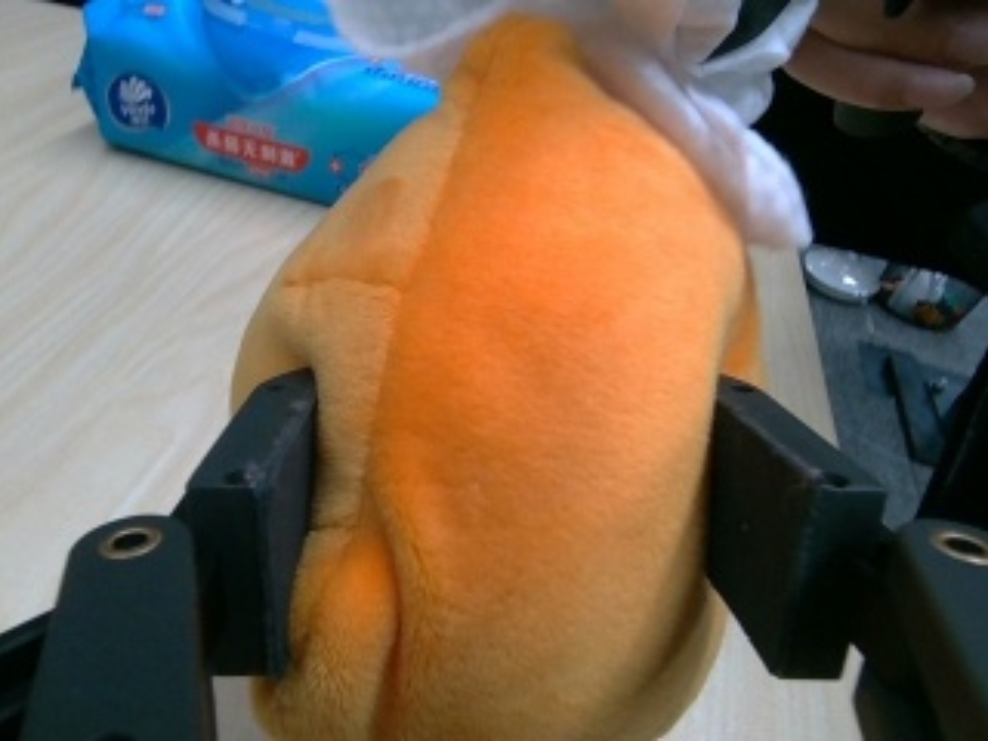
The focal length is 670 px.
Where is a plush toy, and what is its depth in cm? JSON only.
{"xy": [507, 301], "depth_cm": 8.0}
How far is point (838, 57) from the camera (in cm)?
17.5
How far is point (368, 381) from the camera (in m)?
0.083
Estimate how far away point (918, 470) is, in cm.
115.2
